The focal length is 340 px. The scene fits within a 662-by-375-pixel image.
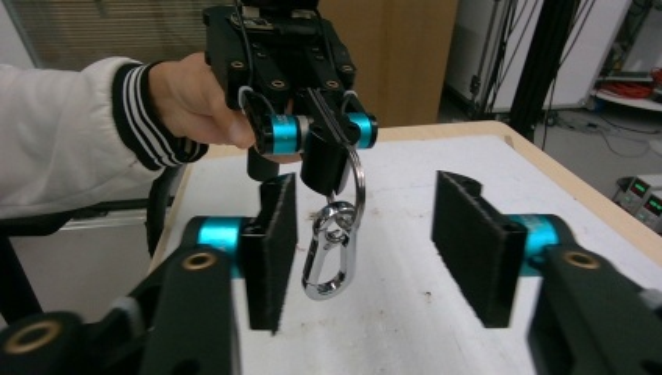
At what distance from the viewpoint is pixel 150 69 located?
244mm

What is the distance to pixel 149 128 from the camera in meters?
0.254

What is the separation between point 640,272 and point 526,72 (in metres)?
1.116

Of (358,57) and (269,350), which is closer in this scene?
(269,350)

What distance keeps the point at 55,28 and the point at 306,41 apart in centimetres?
195.9

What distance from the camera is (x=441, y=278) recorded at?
33.1 cm

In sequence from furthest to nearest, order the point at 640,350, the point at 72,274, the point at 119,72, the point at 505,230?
the point at 72,274, the point at 119,72, the point at 505,230, the point at 640,350

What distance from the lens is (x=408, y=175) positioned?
485 mm

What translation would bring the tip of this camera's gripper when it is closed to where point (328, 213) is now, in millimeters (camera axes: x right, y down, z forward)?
(-10, 3, 9)

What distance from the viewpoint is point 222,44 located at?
0.159 meters

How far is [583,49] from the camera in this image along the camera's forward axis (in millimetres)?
2023

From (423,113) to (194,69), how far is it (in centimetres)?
196.0

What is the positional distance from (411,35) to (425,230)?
5.432 feet

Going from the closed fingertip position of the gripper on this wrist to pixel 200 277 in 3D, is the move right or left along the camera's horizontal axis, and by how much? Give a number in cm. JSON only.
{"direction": "left", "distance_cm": 3.3}

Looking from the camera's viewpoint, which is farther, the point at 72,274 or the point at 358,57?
the point at 358,57

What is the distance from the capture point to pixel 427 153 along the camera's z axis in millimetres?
535

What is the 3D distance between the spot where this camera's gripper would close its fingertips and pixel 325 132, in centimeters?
3.0

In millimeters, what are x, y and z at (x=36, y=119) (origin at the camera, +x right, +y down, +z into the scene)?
(-229, -52, 262)

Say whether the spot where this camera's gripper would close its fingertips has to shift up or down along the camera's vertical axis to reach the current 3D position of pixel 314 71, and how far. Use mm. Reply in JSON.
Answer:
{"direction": "up", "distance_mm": 63}

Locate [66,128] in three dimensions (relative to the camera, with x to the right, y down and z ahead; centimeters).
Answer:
(-20.7, -4.5, 26.3)

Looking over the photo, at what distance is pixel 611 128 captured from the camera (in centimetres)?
213.8

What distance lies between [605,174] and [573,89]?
2.413 feet

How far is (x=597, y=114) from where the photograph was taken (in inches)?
91.16

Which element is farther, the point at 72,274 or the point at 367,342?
the point at 72,274

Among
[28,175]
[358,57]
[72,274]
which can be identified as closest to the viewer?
[28,175]

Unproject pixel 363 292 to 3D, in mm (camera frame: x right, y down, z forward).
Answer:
(30, 99, 318)

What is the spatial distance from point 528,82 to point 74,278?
1.799 m
